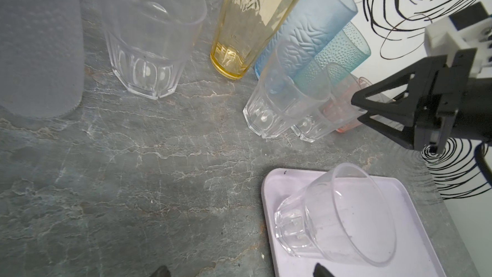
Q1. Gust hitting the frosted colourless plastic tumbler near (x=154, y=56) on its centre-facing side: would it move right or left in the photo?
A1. left

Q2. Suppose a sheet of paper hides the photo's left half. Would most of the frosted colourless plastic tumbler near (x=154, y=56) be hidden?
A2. yes

